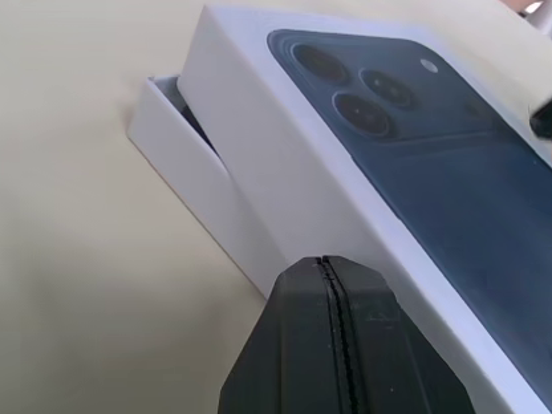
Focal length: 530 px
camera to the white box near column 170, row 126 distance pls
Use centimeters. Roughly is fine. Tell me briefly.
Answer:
The depth of the white box near column 170, row 126 is 13 cm.
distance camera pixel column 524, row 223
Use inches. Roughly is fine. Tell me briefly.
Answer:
The depth of pixel column 524, row 223 is 5 in.
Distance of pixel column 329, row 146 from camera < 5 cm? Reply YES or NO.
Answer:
NO.
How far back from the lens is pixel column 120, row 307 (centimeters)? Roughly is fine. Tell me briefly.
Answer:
From the lens, pixel column 120, row 307 is about 11 cm away.
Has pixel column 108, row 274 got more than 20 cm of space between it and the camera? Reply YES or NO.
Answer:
NO.
